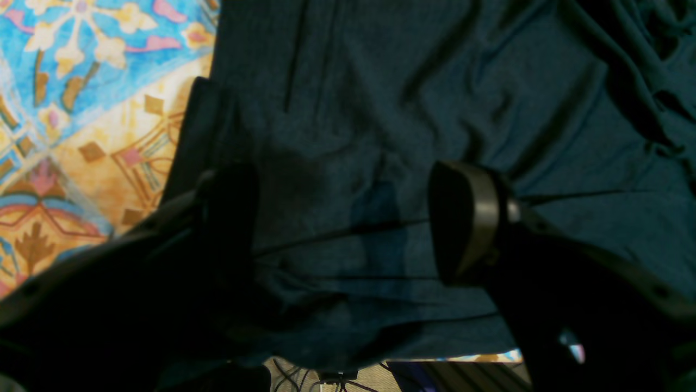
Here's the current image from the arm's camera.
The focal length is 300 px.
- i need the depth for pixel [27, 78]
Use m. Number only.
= 0.12
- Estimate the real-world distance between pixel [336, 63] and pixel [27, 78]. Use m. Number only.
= 0.13
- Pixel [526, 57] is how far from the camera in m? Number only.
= 0.18
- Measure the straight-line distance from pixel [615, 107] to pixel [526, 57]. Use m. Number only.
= 0.08
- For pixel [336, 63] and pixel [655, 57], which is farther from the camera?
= pixel [655, 57]
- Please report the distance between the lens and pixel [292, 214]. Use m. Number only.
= 0.15
